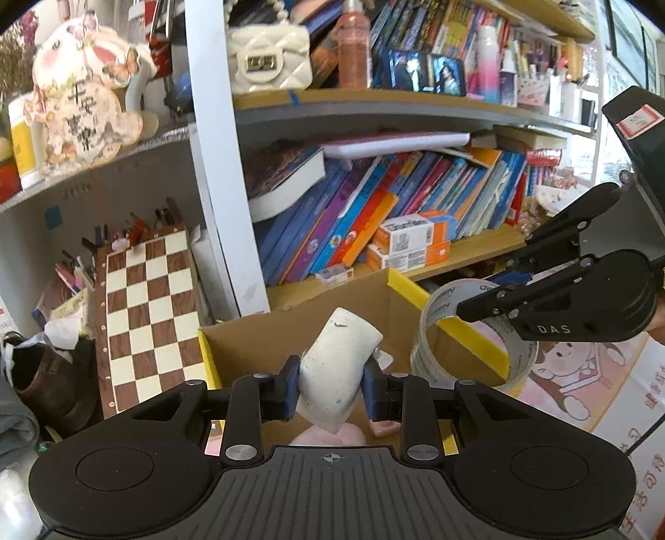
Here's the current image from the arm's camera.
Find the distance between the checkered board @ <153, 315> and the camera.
~31.9 cm
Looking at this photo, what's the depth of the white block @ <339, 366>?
~13.1 cm
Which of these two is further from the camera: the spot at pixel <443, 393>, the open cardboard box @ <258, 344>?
the open cardboard box @ <258, 344>
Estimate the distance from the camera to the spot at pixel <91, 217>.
~47.0 cm
